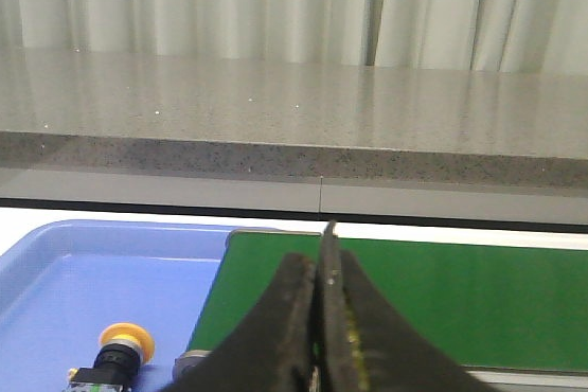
Prompt: If I flick the green tray at (502, 307) sideways toward whichever left-or-right border of the image is farthest, does it go right or left?
Response: left

Prompt: Mirror this picture across its vertical midline: is the blue tray at (76, 278) now right or left of centre?
Response: right

Prompt: Suppose the image is mirrored across its vertical midline. Is the green tray at (502, 307) then right or left of centre?
Response: left

